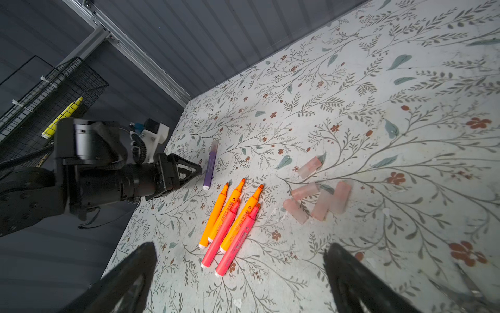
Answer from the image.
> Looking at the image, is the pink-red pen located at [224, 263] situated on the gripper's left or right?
left
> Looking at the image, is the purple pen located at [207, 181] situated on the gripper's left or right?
left
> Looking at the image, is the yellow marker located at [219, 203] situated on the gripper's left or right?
left
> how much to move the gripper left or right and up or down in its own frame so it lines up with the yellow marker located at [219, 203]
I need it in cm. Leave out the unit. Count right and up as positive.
(-4.7, -15.0)
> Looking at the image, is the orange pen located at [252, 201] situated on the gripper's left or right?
right
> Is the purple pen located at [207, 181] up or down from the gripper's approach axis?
down
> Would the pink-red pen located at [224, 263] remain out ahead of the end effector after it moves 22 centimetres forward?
Nope.
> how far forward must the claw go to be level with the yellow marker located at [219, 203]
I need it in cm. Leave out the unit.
20.7
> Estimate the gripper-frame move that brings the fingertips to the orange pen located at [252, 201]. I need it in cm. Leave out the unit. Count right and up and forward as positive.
(1.6, -11.3, 17.1)
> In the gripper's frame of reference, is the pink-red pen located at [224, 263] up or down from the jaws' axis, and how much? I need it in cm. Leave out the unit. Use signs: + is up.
-17.6
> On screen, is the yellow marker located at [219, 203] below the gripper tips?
Nope.
